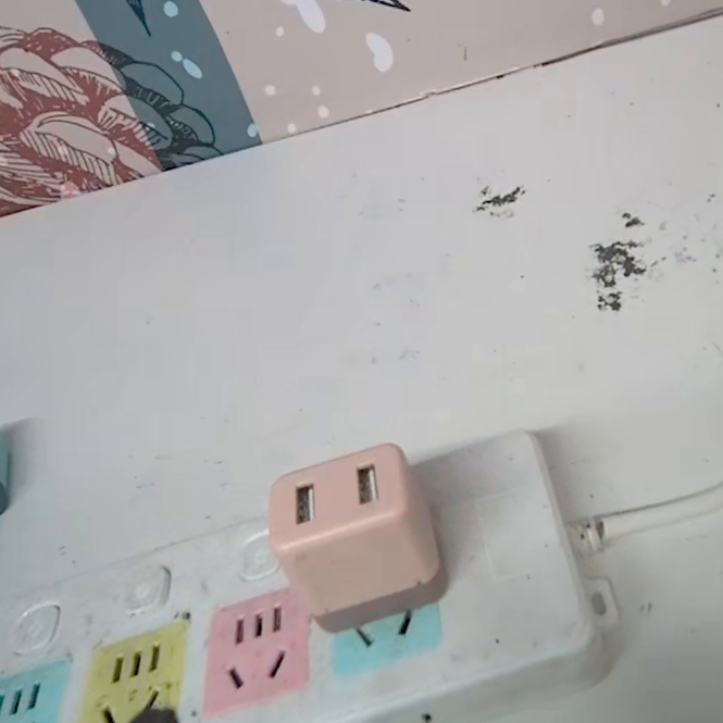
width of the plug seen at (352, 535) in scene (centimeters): 4.2
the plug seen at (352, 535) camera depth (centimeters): 19.7
